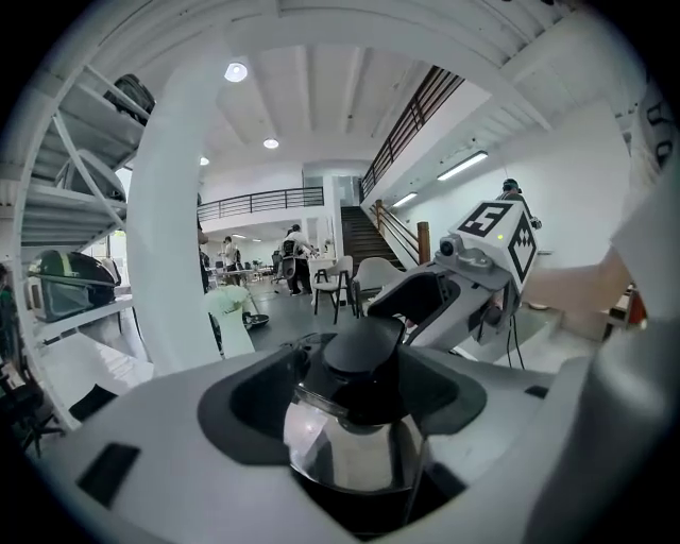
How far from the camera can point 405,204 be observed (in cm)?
503.8

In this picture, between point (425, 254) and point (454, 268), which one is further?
point (425, 254)

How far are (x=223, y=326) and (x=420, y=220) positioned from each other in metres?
5.061

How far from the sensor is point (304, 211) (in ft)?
19.376

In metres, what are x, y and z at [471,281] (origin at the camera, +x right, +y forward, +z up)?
(0.126, 0.135, -0.010)

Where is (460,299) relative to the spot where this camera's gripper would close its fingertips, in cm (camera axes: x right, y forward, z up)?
(9.7, 1.6, 2.8)

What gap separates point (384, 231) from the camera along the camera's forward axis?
4.335 meters

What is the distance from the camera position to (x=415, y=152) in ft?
7.458

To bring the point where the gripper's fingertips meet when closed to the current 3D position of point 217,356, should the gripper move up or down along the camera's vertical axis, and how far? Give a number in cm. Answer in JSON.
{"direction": "down", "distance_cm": 37.0}

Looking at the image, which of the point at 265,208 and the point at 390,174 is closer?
the point at 390,174

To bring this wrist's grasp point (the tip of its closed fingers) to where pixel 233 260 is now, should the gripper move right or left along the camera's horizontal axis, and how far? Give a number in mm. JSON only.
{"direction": "left", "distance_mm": 3211}

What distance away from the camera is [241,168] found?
5.028m

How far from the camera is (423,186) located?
3.889 metres

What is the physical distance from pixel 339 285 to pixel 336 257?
738mm

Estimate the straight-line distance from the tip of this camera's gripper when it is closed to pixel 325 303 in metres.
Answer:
2.645

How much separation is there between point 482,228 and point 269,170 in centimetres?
719.7

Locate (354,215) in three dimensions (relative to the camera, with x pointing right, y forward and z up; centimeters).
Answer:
(35.2, 538.4, 192.9)

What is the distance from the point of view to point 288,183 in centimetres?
569.3

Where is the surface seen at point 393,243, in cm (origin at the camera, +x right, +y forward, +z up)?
(122.1, 384.2, 66.6)

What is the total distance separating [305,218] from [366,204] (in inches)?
92.16

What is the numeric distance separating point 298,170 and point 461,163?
18.567 feet

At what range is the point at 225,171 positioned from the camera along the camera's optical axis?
488.7 cm

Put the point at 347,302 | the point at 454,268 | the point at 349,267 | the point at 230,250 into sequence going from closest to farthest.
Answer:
1. the point at 454,268
2. the point at 349,267
3. the point at 347,302
4. the point at 230,250

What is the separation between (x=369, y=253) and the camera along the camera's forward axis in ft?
12.440

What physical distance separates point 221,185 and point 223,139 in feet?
5.843

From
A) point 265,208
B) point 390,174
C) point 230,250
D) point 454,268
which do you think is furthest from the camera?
point 265,208

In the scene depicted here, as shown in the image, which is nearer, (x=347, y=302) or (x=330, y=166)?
(x=347, y=302)
